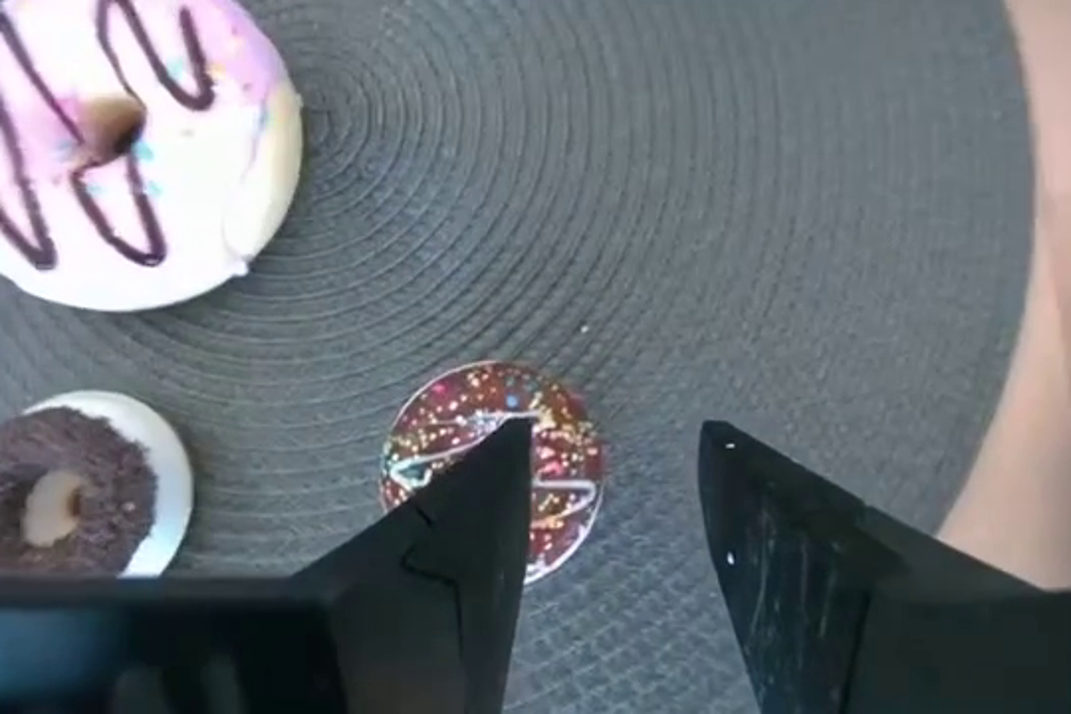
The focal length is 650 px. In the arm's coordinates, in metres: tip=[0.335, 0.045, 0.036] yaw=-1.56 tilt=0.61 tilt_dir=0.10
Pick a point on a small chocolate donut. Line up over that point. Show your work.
Small chocolate donut: pixel (54, 494)
Spot straight below the gripper: (617, 480)
Gap right in the picture ≈ -0.119 m
Gap up in the picture ≈ -0.005 m
Picture right, in the arm's axes = (cos(yaw), sin(yaw)) = (cos(-1.56), sin(-1.56)) = (0.011, -1.000)
Picture up, in the arm's axes = (-sin(yaw), cos(yaw)) = (1.000, 0.011)
Move = gap right × picture right + gap up × picture up = -0.119 × (0.011, -1.000) + (-0.005) × (1.000, 0.011) = (-0.006, 0.119) m
Goal = tip + move = (0.335, 0.045) + (-0.006, 0.119) = (0.329, 0.164) m
Distance to move = √((-0.006)² + 0.119²) = 0.119 m
Lined up to begin with (within 0.02 m)? 0.119 ≥ 0.02, so no
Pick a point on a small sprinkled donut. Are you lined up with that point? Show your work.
Small sprinkled donut: pixel (564, 453)
Spot straight below the gripper: (617, 480)
Gap right in the picture ≈ -0.011 m
Gap up in the picture ≈ 0.004 m
Picture right, in the arm's axes = (cos(yaw), sin(yaw)) = (cos(-1.56), sin(-1.56)) = (0.011, -1.000)
Picture up, in the arm's axes = (-sin(yaw), cos(yaw)) = (1.000, 0.011)
Move = gap right × picture right + gap up × picture up = -0.011 × (0.011, -1.000) + 0.004 × (1.000, 0.011) = (0.004, 0.011) m
Goal = tip + move = (0.335, 0.045) + (0.004, 0.011) = (0.339, 0.056) m
Distance to move = √(0.004² + 0.011²) = 0.012 m
Lined up (within 0.02 m)? 0.012 < 0.02, so yes
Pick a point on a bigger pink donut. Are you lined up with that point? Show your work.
Bigger pink donut: pixel (104, 147)
Spot straight below the gripper: (617, 480)
Gap right in the picture ≈ -0.118 m
Gap up in the picture ≈ 0.073 m
Picture right, in the arm's axes = (cos(yaw), sin(yaw)) = (cos(-1.56), sin(-1.56)) = (0.011, -1.000)
Picture up, in the arm's axes = (-sin(yaw), cos(yaw)) = (1.000, 0.011)
Move = gap right × picture right + gap up × picture up = -0.118 × (0.011, -1.000) + 0.073 × (1.000, 0.011) = (0.072, 0.119) m
Goal = tip + move = (0.335, 0.045) + (0.072, 0.119) = (0.407, 0.164) m
Distance to move = √(0.072² + 0.119²) = 0.139 m
Lined up (within 0.02 m)? 0.139 ≥ 0.02, so no
